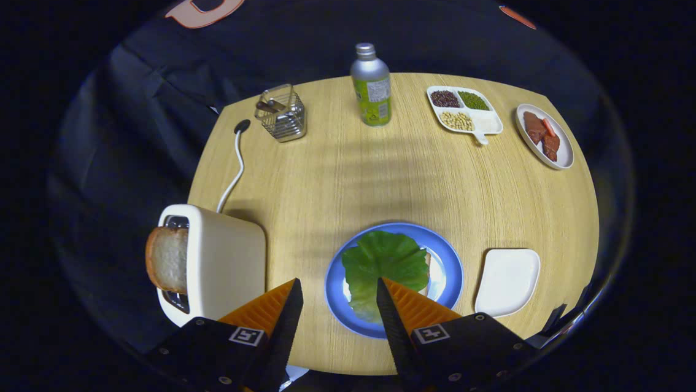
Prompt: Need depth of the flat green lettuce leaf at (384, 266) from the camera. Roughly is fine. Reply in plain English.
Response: The flat green lettuce leaf at (384, 266) appears at a camera distance of 27 cm.

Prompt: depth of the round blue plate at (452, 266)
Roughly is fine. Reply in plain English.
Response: The round blue plate at (452, 266) sits 25 cm from the camera.

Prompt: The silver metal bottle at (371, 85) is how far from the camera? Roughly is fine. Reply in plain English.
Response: The distance between the lens and the silver metal bottle at (371, 85) is 27 cm.

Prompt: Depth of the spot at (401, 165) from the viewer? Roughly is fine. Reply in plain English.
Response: The estimated depth of the spot at (401, 165) from the camera is 35 cm.

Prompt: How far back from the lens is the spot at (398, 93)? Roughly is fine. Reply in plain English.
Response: The spot at (398, 93) has a depth from the camera of 42 cm.

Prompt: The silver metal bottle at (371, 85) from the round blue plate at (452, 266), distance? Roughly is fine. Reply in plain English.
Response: The silver metal bottle at (371, 85) and the round blue plate at (452, 266) are 34 cm apart.

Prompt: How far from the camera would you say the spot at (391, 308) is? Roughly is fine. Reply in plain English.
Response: In camera coordinates, the spot at (391, 308) has a depth of 10 cm.

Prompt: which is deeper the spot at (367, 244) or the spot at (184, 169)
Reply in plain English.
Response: Of the pair the spot at (367, 244) and the spot at (184, 169), the one farther out is the spot at (184, 169).

